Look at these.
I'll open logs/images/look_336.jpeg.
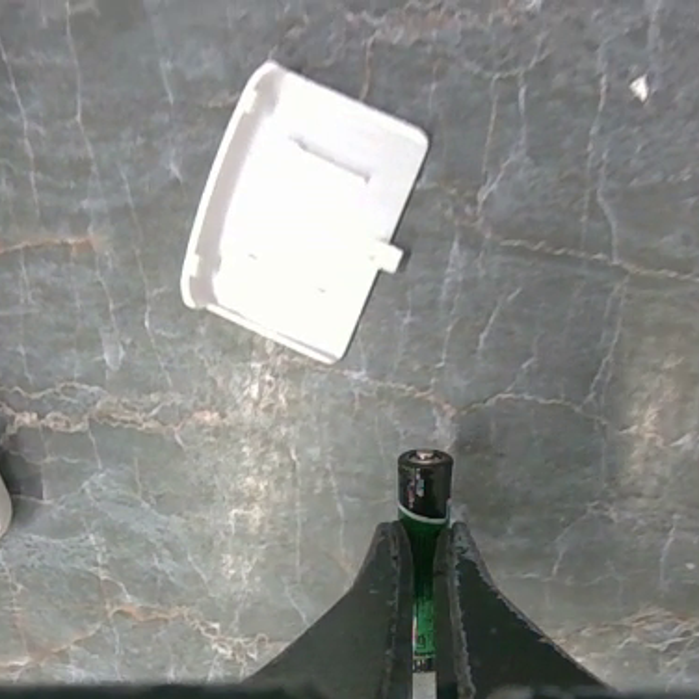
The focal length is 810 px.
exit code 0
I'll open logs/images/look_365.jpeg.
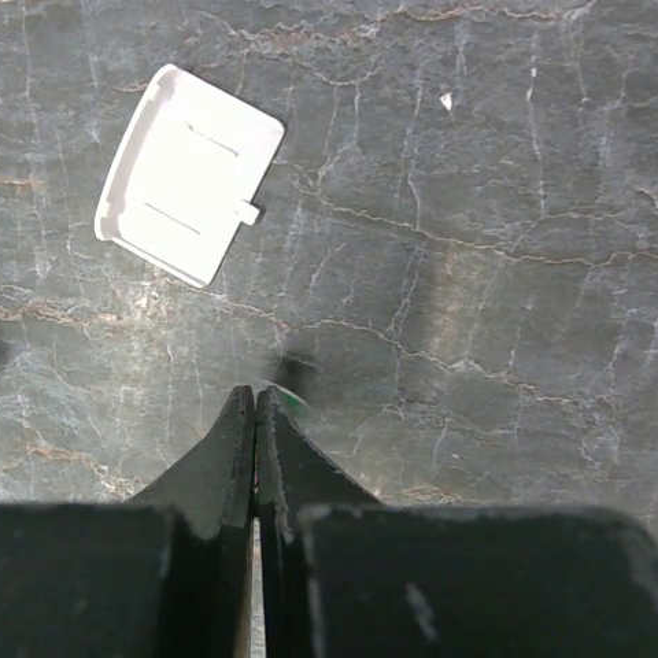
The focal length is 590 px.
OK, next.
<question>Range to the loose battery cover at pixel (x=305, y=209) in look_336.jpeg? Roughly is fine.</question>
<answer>Around 158 mm.</answer>
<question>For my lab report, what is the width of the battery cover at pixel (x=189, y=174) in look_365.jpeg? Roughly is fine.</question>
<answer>I'd say 40 mm.</answer>
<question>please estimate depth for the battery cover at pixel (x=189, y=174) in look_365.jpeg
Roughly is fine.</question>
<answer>It's 156 mm away.</answer>
